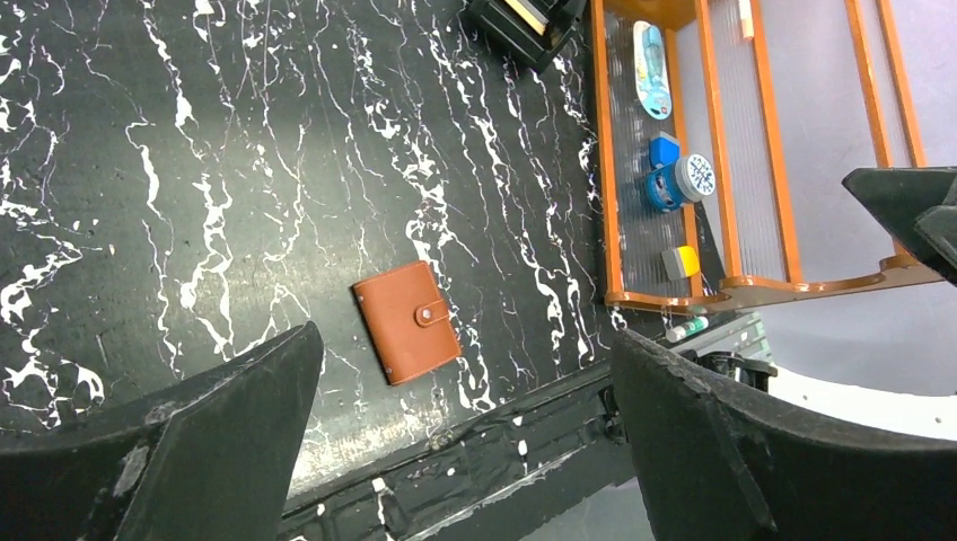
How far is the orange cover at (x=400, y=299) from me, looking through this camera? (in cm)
47.1 cm
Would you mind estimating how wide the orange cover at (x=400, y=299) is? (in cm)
8.2 cm
